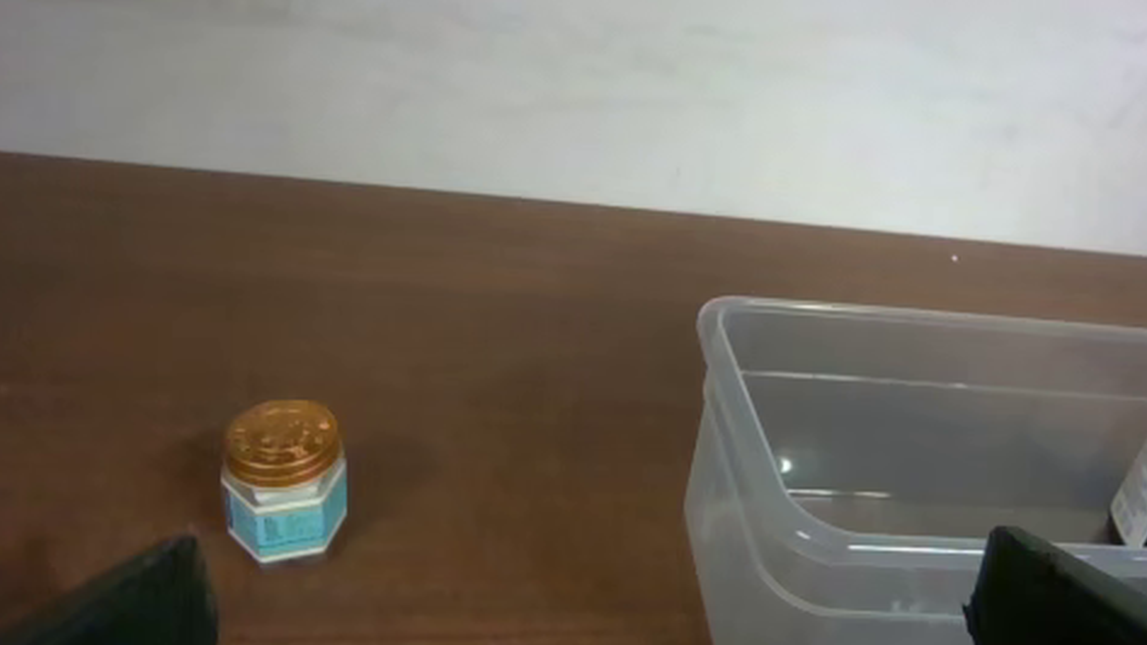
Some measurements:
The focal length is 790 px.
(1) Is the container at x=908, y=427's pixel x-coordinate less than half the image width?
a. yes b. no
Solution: b
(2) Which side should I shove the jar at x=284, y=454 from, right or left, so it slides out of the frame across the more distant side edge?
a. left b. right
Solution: a
